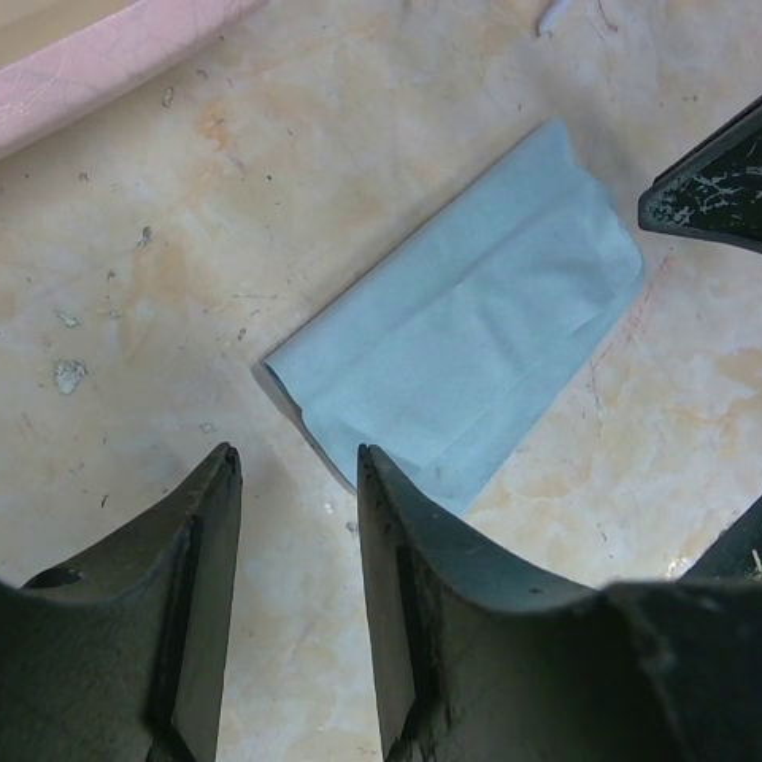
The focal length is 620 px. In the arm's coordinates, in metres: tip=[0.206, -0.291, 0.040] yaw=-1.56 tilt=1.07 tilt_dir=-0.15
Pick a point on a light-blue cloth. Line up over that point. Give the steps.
Light-blue cloth: at (448, 350)
Going straight down, the gripper lands at: (272, 465)
Error right in the picture ~ 0.056 m
Error up in the picture ~ 0.036 m
Picture right, in the arm's axes = (cos(yaw), sin(yaw)) = (cos(-1.56), sin(-1.56)) = (0.011, -1.000)
Picture up, in the arm's axes = (-sin(yaw), cos(yaw)) = (1.000, 0.011)
Move = error right * picture right + error up * picture up = 0.056 * (0.011, -1.000) + 0.036 * (1.000, 0.011) = (0.037, -0.056) m
Target = tip + move = (0.206, -0.291) + (0.037, -0.056) = (0.243, -0.347) m
Distance to move = sqrt(0.037**2 + (-0.056)**2) = 0.067 m
Lined up before moving (within 0.02 m)? 0.067 >= 0.02, so no
